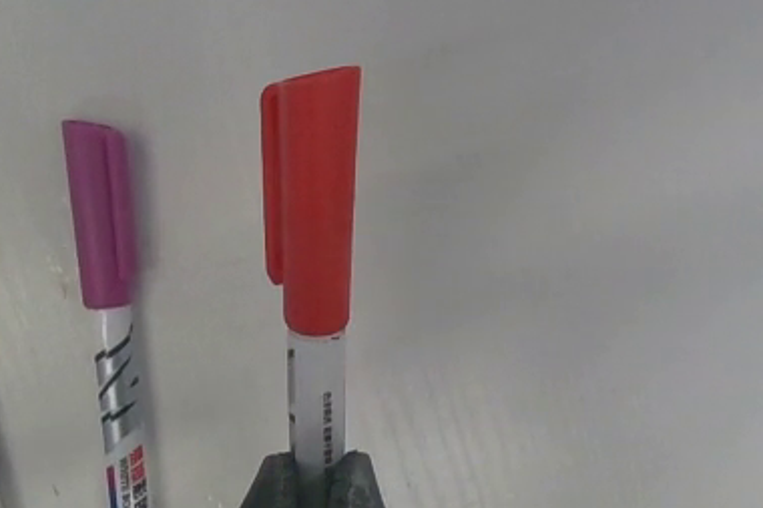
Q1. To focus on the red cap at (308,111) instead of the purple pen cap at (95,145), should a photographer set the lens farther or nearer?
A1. Nearer.

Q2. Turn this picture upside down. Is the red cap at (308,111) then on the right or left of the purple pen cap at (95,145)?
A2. Left.

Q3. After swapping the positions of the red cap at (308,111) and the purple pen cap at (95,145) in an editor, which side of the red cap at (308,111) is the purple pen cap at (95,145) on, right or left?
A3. Right.

